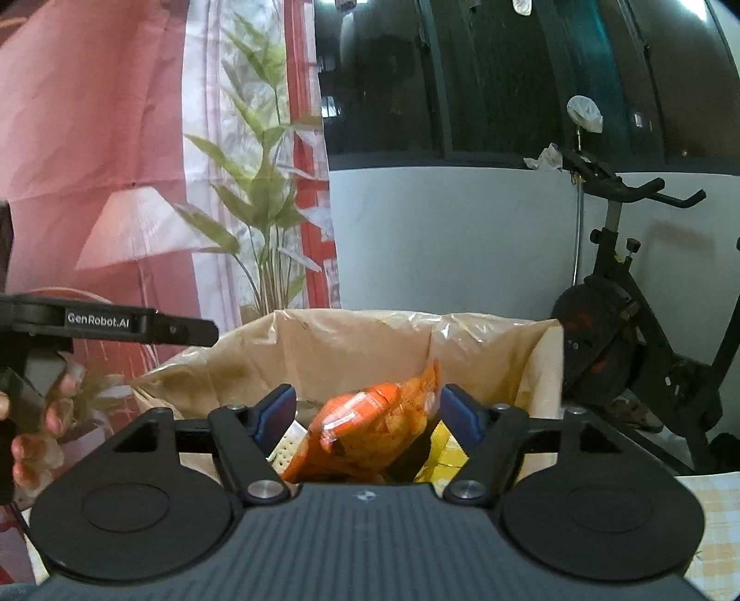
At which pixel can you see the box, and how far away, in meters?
(347, 342), 0.340 meters

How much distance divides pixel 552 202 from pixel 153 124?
146.9 cm

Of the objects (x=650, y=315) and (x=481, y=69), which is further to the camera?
(x=481, y=69)

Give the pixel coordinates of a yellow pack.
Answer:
(444,456)

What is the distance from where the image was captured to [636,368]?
92.5 centimetres

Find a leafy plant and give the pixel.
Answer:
[264, 222]

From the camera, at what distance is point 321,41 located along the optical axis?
3.616 feet

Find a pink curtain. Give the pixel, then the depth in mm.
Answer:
(93, 139), 378 mm

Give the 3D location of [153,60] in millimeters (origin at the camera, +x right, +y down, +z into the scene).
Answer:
(-391, -452, 423)

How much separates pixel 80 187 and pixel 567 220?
5.508 feet

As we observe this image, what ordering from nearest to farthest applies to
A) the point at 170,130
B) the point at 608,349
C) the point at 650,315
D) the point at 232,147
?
the point at 170,130 → the point at 232,147 → the point at 650,315 → the point at 608,349

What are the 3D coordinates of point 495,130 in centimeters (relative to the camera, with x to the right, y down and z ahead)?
(57.9, -78.4, 133.2)

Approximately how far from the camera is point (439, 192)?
119.3cm

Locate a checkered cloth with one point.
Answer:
(712, 504)

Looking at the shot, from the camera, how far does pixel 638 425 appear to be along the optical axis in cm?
96.5

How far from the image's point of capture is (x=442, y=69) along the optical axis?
120.0cm

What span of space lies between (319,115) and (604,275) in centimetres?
105.9

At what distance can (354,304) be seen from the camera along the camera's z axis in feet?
3.880

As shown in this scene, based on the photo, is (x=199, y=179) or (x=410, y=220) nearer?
(x=199, y=179)

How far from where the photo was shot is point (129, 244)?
1.535ft

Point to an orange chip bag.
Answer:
(370, 430)

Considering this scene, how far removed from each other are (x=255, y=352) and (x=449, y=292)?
101.9 centimetres

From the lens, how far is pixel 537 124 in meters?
1.354
